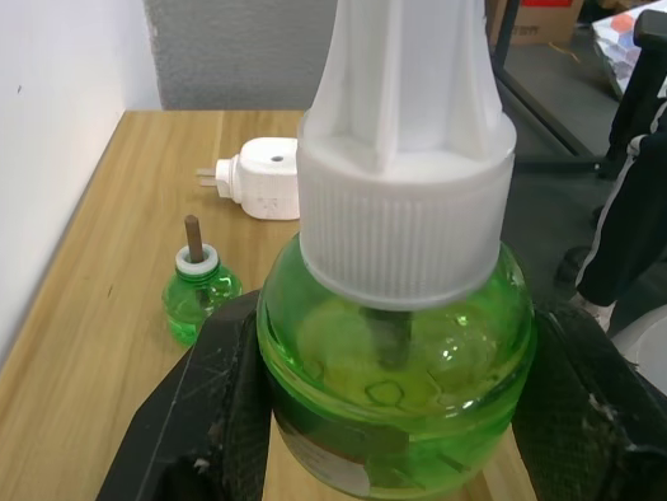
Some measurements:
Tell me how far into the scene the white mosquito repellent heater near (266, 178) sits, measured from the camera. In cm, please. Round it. 34
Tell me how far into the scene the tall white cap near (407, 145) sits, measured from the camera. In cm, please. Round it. 6
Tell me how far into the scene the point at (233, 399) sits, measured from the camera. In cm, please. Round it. 6
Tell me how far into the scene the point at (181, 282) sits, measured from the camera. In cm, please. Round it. 25
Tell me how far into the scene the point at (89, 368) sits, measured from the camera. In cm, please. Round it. 26
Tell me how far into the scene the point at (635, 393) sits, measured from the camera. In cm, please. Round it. 6
